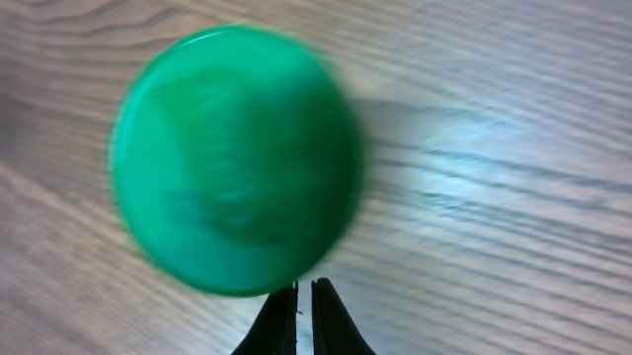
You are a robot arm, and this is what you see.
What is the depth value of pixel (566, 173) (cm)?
13.8 centimetres.
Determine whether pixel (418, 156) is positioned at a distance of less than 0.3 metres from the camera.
Yes.
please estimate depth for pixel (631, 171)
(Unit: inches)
5.2 inches.
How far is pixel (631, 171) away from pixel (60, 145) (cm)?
28.8 centimetres.
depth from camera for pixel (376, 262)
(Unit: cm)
15.3 centimetres.
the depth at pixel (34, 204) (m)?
0.191 metres.
